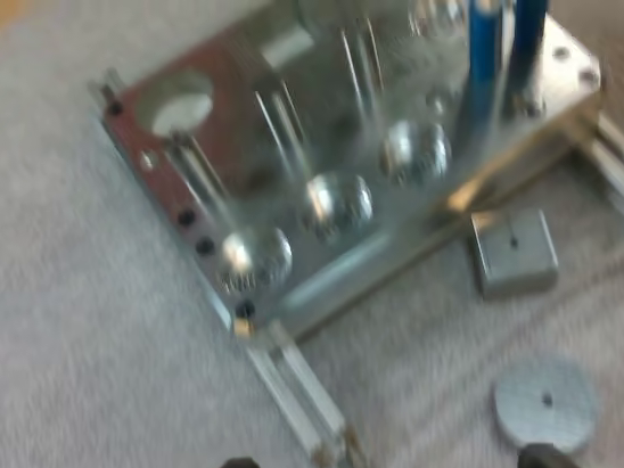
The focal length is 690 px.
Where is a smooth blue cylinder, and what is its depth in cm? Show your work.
Pixel: (485, 19)
Edges: (469, 42), (501, 42)
Apparent span = 501 - 469 = 32 px
Physical span ≈ 1.7 cm
Depth = focal length × physical span / apparent span = 690 × 1.7 / 32 = 36.7 cm
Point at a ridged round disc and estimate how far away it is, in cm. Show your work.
Pixel: (547, 401)
Edges: (494, 404), (597, 404)
Apparent span = 597 - 494 = 103 px
Physical span ≈ 4.9 cm
Depth = focal length × physical span / apparent span = 690 × 4.9 / 103 = 32.8 cm
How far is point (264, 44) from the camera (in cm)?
44.9
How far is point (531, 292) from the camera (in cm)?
38.9
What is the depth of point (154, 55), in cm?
51.7
